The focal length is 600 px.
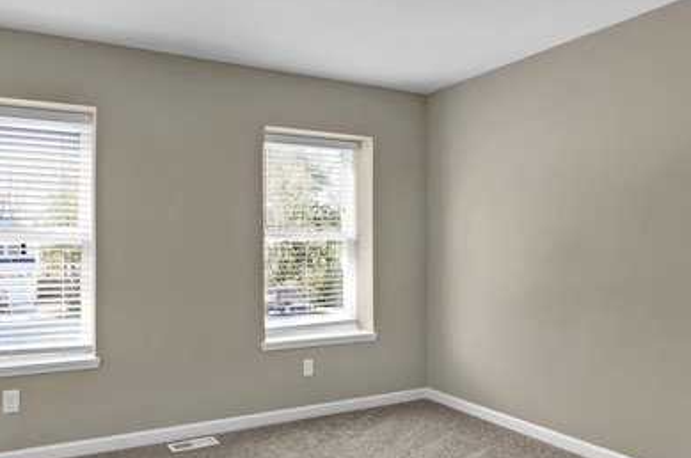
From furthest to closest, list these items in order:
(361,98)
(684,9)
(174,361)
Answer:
(361,98) → (174,361) → (684,9)

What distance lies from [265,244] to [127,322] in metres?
1.10

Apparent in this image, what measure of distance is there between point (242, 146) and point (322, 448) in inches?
80.6

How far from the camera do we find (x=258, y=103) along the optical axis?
419 cm

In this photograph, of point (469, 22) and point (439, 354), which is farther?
point (439, 354)

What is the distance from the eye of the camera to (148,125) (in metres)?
3.77

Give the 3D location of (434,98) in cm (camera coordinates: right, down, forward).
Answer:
(70, -104, 491)

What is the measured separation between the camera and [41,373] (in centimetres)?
340

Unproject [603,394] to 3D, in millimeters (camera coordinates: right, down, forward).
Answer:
(1487, 964, 3507)

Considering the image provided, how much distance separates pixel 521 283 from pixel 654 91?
56.0 inches

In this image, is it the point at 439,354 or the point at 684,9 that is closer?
the point at 684,9

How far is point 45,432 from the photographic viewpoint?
11.2 ft

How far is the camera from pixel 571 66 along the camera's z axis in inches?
148

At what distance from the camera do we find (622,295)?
11.3 ft

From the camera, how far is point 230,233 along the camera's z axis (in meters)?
4.04

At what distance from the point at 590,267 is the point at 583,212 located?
1.08 feet

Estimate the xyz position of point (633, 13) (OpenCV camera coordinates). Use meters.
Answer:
(1.53, -1.15, 3.34)

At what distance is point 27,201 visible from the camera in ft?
11.4

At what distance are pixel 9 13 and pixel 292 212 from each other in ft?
7.00

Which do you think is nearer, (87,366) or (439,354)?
(87,366)

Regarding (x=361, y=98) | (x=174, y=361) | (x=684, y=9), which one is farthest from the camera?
(x=361, y=98)

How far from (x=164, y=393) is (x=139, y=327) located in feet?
1.51

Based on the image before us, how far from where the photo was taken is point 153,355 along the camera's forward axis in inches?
147
